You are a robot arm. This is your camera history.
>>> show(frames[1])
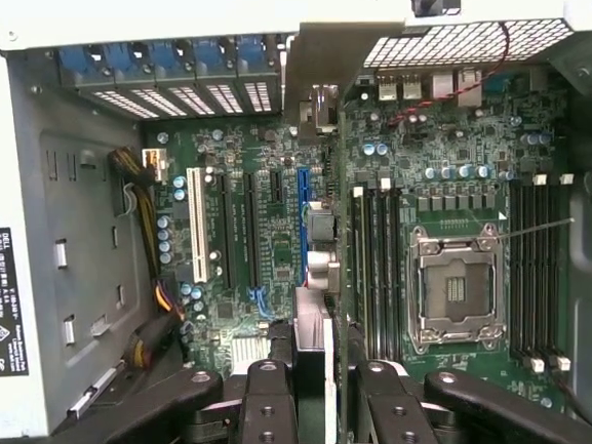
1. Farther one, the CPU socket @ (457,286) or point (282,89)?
the CPU socket @ (457,286)
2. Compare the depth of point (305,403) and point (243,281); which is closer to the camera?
point (305,403)
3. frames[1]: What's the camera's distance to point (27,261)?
approx. 6.6 in
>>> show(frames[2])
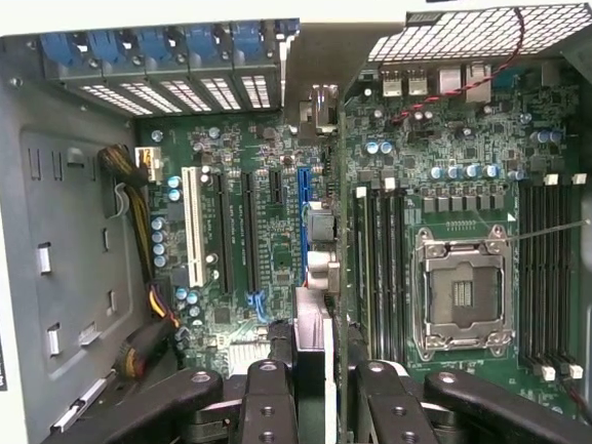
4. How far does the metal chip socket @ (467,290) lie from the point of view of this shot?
approx. 11.9 in
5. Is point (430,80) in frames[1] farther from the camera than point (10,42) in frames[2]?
yes
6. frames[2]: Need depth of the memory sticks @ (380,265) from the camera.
approx. 11.9 in
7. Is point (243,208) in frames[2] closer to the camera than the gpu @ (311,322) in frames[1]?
no
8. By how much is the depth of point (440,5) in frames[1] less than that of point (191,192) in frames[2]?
5.0 in
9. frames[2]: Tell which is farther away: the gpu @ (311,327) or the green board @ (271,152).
the green board
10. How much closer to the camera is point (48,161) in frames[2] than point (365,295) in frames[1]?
5.2 in
